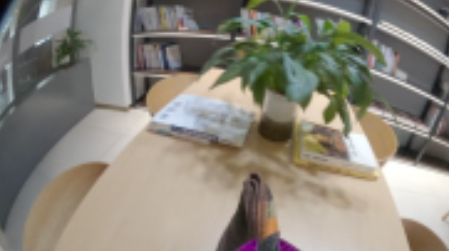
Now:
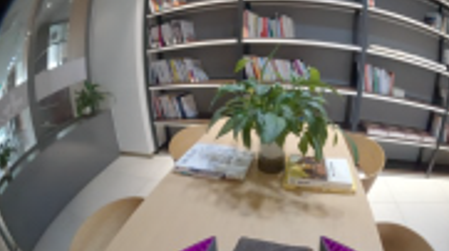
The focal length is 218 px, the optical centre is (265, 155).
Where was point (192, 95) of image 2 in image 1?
[178, 45]
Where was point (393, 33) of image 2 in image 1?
[405, 16]
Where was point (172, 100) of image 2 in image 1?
[156, 49]
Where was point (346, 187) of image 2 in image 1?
[368, 171]
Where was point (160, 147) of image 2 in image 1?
[137, 100]
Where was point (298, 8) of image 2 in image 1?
out of view
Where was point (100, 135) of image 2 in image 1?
[77, 86]
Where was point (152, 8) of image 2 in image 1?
out of view
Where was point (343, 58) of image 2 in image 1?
[349, 28]
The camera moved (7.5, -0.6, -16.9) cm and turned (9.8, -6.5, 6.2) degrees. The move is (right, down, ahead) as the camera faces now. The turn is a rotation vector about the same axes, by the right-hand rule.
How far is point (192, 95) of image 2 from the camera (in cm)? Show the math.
Match in image 1: (178, 45)
Lens distortion: too large to triangulate
Depth by eye ≈ 221.7 cm
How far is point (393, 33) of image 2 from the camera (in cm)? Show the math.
Match in image 1: (405, 16)
Lens distortion: too large to triangulate
Depth by eye ≈ 161.4 cm
